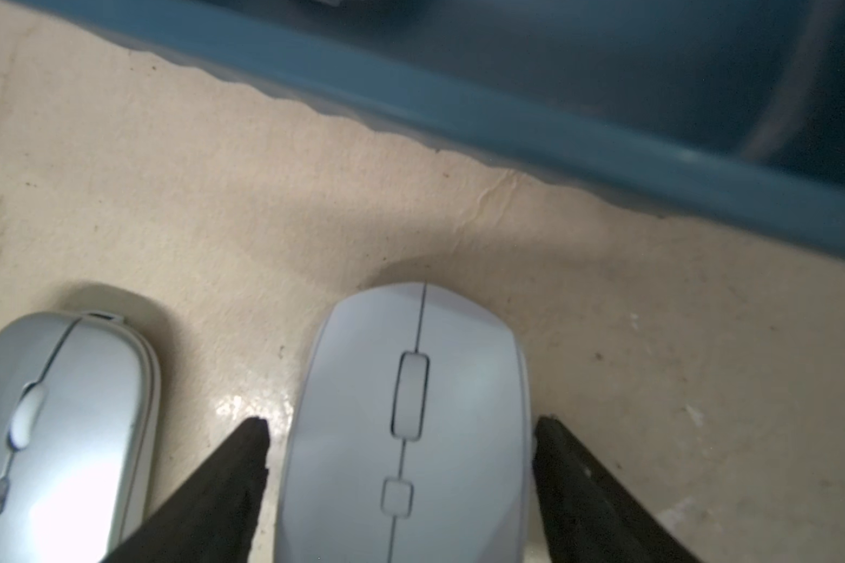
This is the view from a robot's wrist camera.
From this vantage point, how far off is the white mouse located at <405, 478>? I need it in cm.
About 8.1 cm.
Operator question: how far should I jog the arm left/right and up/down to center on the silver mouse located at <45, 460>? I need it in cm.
Move 9.6 cm to the left and 0.6 cm down to align with the silver mouse located at <45, 460>.
